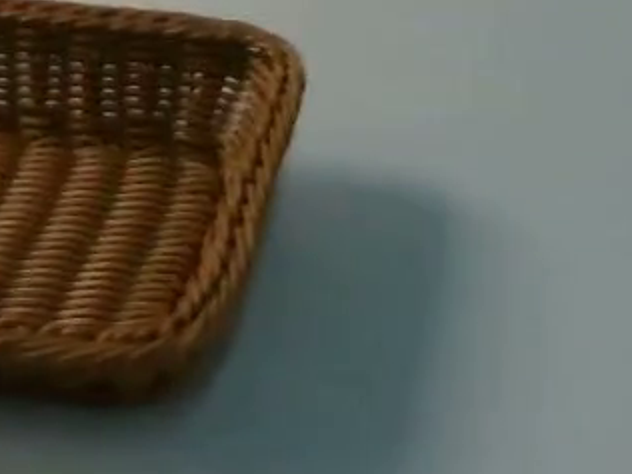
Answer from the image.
**Between the basket located at (267, 115) and the spot at (75, 123), how far is it? Use a full sentence.**
A string stretched from the spot at (75, 123) to the basket located at (267, 115) would measure 111 mm.

**which of the spot at (43, 331) and the spot at (313, 137) does the camera see from farther away
Use a full sentence.**
Depth comparison of the spot at (43, 331) and the spot at (313, 137): the farther is the spot at (313, 137).

**Tell me the distance between the camera and the basket located at (267, 115). Use a full sentence.**
The basket located at (267, 115) appears at a camera distance of 524 mm.

**How far is the spot at (139, 139) from where the picture was taken? Use a full sentence.**
The distance between the lens and the spot at (139, 139) is 584 mm.

